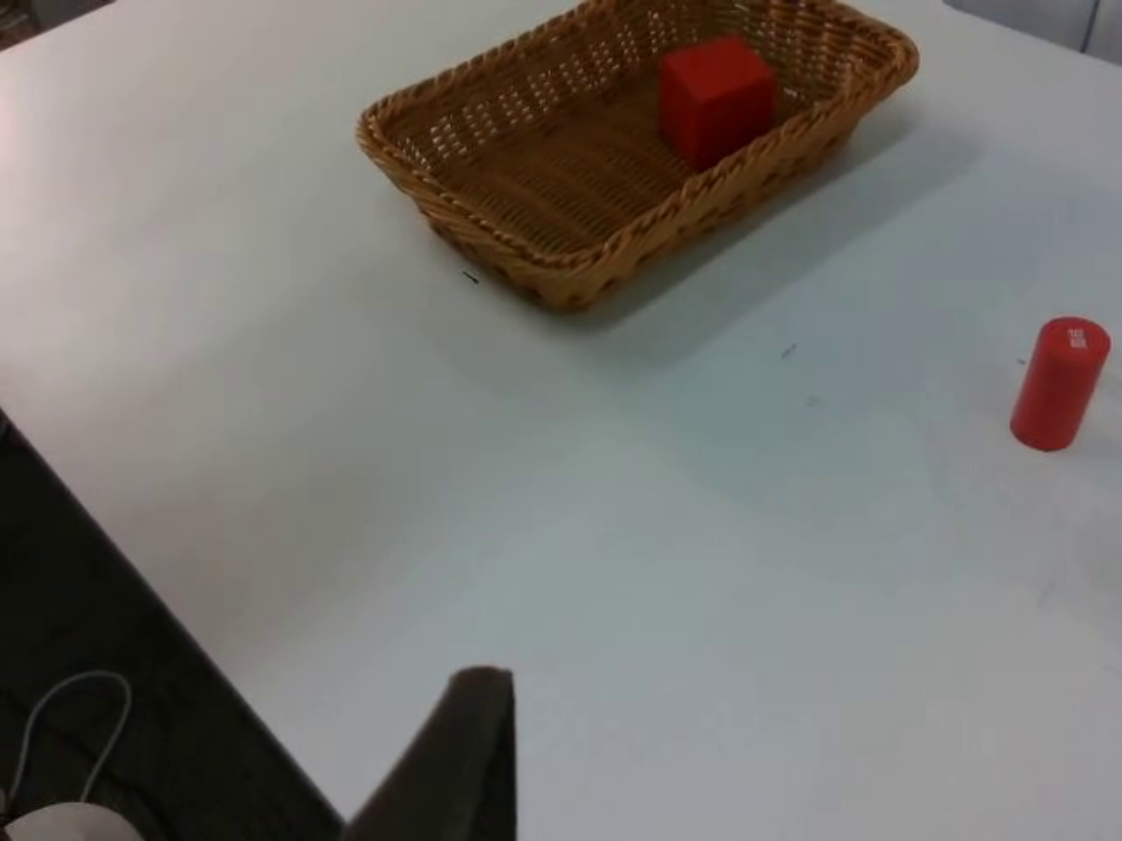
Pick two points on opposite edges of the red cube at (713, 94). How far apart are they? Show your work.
Physical size ≈ 7.0 cm
Opposite edges: (661, 127), (764, 63)
Size in the image = √((764 − 661)² + (127 − 63)²) = 121 px
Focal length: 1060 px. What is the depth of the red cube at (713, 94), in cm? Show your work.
Distance from the camera = focal length × physical size / size in the image = 1060 × 7.0 / 121 = 61.3 cm
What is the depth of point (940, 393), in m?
0.529
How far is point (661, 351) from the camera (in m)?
0.563
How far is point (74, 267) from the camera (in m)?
0.645
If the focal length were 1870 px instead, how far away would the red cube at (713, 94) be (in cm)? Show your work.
Distance from the camera = focal length × physical size / size in the image = 1870 × 7.0 / 121 = 108.2 cm
